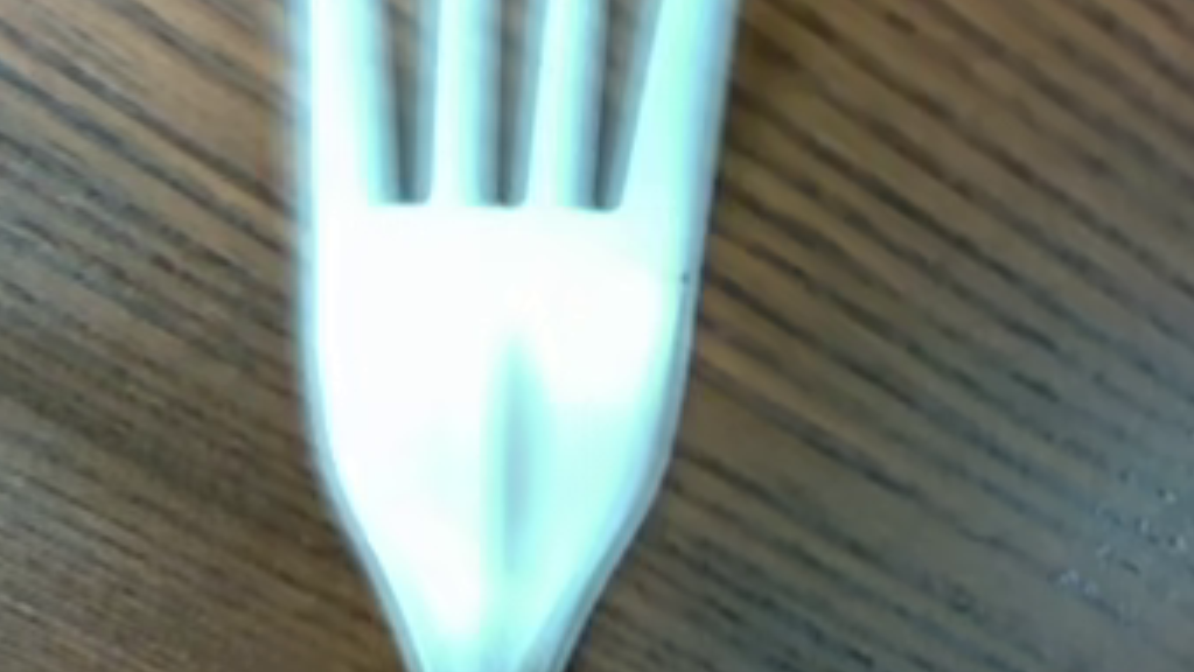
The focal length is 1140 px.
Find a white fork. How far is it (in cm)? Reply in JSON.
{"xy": [498, 313], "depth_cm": 8.4}
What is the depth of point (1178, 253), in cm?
8.2
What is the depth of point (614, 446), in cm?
8.7
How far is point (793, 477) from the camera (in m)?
0.089
